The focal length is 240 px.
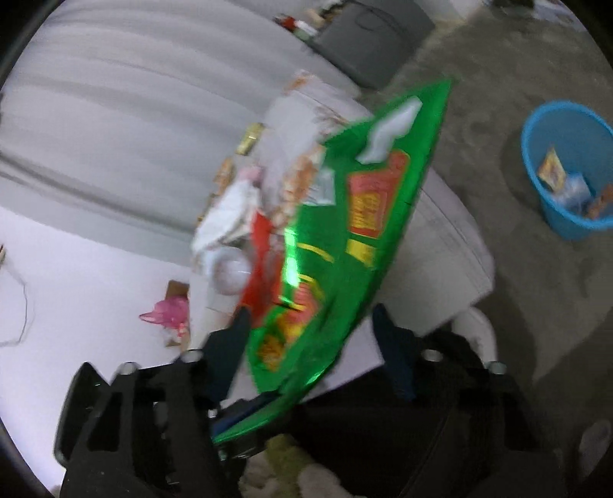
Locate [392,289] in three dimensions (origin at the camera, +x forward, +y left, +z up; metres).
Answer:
(0.159, -0.056, -0.026)

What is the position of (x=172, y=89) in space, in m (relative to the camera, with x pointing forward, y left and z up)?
(0.753, 0.653, 0.755)

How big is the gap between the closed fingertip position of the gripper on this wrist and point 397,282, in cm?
6.8

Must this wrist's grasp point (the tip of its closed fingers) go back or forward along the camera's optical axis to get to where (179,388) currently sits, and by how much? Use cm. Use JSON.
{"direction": "back", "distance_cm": 7.5}

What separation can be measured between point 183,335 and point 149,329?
0.297m

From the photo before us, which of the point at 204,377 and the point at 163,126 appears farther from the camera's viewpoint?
the point at 163,126

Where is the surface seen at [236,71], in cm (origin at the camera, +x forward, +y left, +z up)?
(76.7, 33.1, 78.2)

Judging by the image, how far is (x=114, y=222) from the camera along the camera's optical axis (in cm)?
105.4

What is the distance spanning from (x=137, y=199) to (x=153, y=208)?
4.73 inches

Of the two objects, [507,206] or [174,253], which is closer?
[507,206]

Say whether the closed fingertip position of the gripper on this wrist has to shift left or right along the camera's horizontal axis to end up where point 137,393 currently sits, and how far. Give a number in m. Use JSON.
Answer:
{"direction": "left", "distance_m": 0.059}

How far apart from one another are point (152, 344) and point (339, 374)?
1787 millimetres

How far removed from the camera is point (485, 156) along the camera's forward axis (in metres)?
0.496

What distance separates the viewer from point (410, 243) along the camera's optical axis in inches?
6.61

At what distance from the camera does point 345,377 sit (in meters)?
0.161

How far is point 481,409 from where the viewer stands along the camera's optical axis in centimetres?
5.2

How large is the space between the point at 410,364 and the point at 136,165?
1.401m

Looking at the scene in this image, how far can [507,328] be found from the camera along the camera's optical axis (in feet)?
1.270

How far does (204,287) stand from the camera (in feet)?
1.820

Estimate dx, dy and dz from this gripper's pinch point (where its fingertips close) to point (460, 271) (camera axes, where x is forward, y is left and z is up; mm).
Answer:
(18, -106, 22)

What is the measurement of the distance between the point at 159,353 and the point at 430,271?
1.898m

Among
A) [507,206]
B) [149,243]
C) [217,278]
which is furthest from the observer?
[149,243]

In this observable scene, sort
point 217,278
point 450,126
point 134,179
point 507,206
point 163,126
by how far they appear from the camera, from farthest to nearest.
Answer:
point 134,179 > point 163,126 > point 450,126 > point 507,206 > point 217,278

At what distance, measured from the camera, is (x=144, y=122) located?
80.5 cm

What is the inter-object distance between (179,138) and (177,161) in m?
0.127

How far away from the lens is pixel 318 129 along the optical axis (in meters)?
0.290

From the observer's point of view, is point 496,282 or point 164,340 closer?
point 496,282
